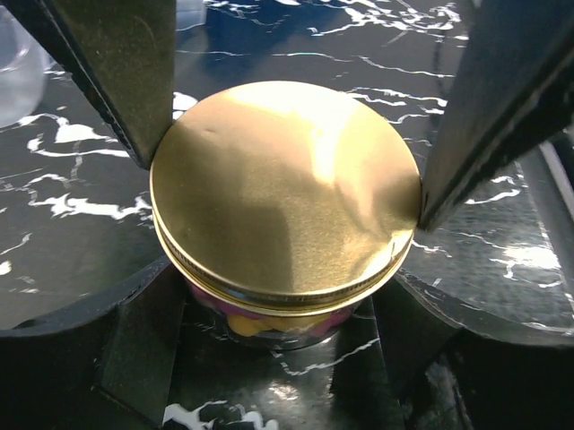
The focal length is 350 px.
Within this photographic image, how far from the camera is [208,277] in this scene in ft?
0.291

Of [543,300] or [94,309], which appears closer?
[94,309]

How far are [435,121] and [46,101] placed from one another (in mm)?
233

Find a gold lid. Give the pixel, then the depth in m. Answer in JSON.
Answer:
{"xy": [269, 215], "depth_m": 0.095}

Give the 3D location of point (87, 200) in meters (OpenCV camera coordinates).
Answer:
(-0.098, -0.009, 0.169)

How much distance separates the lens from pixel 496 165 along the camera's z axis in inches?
2.80

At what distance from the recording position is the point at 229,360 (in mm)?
137

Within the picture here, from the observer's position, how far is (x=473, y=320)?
78mm

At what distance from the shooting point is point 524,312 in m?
0.157

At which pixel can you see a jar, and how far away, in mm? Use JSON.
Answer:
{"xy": [269, 320], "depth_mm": 103}

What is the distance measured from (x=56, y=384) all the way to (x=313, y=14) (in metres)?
0.287

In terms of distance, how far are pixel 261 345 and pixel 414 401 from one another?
0.183 feet

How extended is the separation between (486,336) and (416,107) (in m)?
0.188

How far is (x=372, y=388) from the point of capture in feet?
0.447

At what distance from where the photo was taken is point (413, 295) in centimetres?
9.9

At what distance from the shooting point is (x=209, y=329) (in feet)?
0.468

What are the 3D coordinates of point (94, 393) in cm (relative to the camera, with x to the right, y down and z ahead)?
(-4.3, 3.9, 7.6)

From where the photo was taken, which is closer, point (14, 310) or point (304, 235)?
point (304, 235)

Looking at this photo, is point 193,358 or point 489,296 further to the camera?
point 489,296
